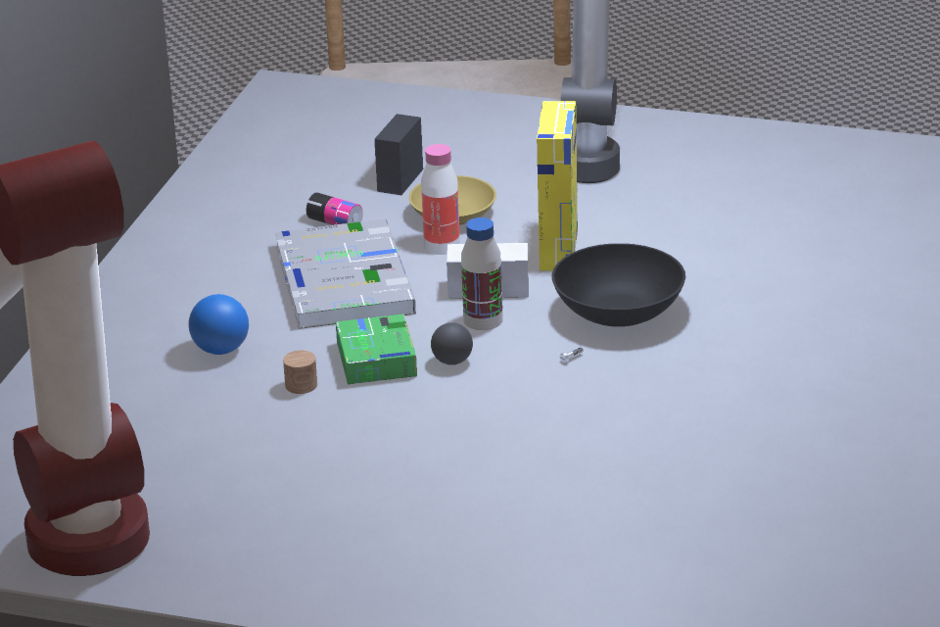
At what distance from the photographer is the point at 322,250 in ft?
10.11

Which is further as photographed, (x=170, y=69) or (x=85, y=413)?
(x=170, y=69)

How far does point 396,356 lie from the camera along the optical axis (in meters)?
2.86

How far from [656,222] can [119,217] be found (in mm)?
934

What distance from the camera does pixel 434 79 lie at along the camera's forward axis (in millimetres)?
4400

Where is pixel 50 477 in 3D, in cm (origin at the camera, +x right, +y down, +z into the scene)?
(-40.0, 15.6, 251.6)

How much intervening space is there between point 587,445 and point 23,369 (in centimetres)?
64.2

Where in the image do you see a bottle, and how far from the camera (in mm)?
(481, 276), 2918 mm

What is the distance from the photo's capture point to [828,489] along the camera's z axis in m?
2.66

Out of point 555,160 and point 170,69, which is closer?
point 555,160

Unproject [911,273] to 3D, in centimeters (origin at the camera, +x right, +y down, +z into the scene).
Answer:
(50.7, -4.6, 303.2)

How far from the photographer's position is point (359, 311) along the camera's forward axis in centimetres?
297.5

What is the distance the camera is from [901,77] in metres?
5.41

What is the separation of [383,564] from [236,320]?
0.43m

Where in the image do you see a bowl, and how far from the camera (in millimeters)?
(618, 283), 3015 millimeters

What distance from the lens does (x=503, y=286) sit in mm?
3007

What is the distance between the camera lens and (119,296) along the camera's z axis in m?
3.04

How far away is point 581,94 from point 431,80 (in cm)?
121.6

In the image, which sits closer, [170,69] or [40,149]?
[40,149]
